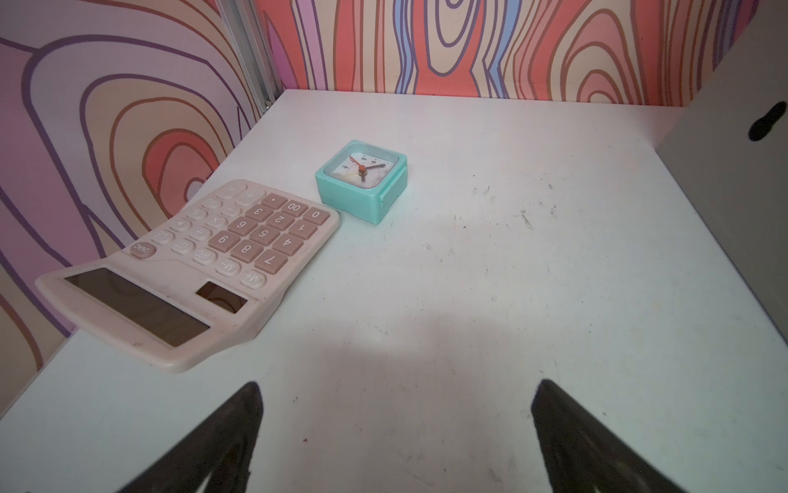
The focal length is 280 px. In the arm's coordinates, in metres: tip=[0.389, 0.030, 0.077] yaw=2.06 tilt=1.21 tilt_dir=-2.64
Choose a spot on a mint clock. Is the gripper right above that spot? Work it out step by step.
Mint clock: pixel (362, 179)
Where the gripper would land: (396, 440)
Gap right in the picture ≈ -0.026 m
Gap up in the picture ≈ 0.164 m
Picture right, in the arm's axes = (cos(yaw), sin(yaw)) = (cos(2.06), sin(2.06)) = (-0.470, 0.883)
Picture up, in the arm's axes = (-sin(yaw), cos(yaw)) = (-0.883, -0.470)
Move = gap right × picture right + gap up × picture up = -0.026 × (-0.470, 0.883) + 0.164 × (-0.883, -0.470) = (-0.133, -0.100) m
Goal = tip + move = (0.389, 0.030) + (-0.133, -0.100) = (0.256, -0.070) m
Length of the move = √((-0.133)² + (-0.100)²) = 0.166 m
Lined up (within 0.02 m)? 0.166 ≥ 0.02, so no
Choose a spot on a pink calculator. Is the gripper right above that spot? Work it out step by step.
Pink calculator: pixel (192, 273)
Where the gripper would land: (396, 440)
Gap right in the picture ≈ -0.131 m
Gap up in the picture ≈ 0.081 m
Picture right, in the arm's axes = (cos(yaw), sin(yaw)) = (cos(2.06), sin(2.06)) = (-0.470, 0.883)
Picture up, in the arm's axes = (-sin(yaw), cos(yaw)) = (-0.883, -0.470)
Move = gap right × picture right + gap up × picture up = -0.131 × (-0.470, 0.883) + 0.081 × (-0.883, -0.470) = (-0.010, -0.154) m
Goal = tip + move = (0.389, 0.030) + (-0.010, -0.154) = (0.379, -0.124) m
Length of the move = √((-0.010)² + (-0.154)²) = 0.154 m
Lined up (within 0.02 m)? 0.154 ≥ 0.02, so no
